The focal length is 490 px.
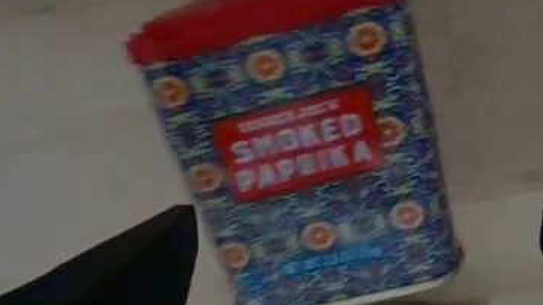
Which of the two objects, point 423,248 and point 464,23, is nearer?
point 423,248

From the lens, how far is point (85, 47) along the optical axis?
0.160 meters

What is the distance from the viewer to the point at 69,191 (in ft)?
0.600

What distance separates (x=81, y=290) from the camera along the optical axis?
0.069m

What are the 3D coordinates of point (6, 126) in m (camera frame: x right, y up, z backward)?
(-0.088, 0.009, -0.174)

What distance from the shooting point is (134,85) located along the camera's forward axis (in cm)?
16.4

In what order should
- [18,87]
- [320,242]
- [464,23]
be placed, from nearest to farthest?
[320,242] < [464,23] < [18,87]

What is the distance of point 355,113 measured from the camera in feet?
0.356

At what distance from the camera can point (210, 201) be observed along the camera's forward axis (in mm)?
121

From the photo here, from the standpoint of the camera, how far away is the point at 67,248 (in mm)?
193

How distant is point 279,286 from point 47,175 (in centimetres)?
9.9

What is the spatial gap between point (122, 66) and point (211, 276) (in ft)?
0.278

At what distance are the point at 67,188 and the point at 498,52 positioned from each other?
0.503ft

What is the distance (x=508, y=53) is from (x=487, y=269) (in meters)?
0.082

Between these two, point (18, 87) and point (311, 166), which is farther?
point (18, 87)

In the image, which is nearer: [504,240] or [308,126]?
[308,126]

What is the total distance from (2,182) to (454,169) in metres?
0.158

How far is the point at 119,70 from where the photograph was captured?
6.38 inches

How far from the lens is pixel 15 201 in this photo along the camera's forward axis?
18.7 centimetres

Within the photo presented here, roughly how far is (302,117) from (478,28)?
0.072m

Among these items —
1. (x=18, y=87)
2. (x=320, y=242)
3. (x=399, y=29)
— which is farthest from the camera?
(x=18, y=87)

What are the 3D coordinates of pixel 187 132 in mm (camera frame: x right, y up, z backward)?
(-19, 5, -114)

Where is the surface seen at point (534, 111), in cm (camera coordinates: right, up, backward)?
(8.6, 1.3, -15.2)
